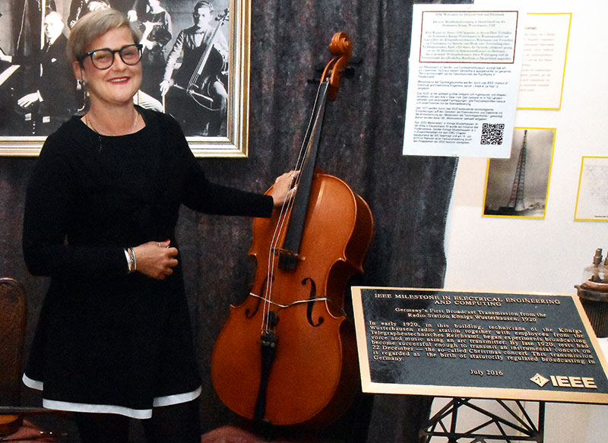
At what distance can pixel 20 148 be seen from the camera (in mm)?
2033

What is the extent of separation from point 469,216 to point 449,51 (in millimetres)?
601

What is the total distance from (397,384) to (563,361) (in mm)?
434

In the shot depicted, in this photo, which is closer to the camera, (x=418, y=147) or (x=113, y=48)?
(x=113, y=48)

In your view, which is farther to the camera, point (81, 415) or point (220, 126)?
point (220, 126)

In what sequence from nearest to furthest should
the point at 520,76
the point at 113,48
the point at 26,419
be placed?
the point at 113,48 < the point at 520,76 < the point at 26,419

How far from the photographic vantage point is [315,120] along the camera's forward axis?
69.4 inches

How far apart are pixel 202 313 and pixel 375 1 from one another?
4.50 feet

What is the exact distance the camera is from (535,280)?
1.95 metres

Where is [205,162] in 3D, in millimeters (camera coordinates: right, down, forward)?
(-391, -235, 2055)

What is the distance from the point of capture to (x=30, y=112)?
6.69 ft

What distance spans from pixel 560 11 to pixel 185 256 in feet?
5.42

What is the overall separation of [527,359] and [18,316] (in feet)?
5.33

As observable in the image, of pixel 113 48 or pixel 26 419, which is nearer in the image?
pixel 113 48

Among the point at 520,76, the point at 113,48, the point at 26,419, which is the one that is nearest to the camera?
the point at 113,48

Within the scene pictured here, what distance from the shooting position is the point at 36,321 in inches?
85.4

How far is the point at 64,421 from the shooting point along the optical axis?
2246mm

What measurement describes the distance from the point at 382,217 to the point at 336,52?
2.14 ft

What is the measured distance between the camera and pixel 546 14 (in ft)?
5.90

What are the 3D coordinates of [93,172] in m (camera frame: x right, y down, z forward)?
(-0.58, -0.13, 1.42)

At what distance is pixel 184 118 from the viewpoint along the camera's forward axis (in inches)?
78.7

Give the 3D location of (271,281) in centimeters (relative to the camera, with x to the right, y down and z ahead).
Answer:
(-10, 19, 168)

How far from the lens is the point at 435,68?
6.02ft
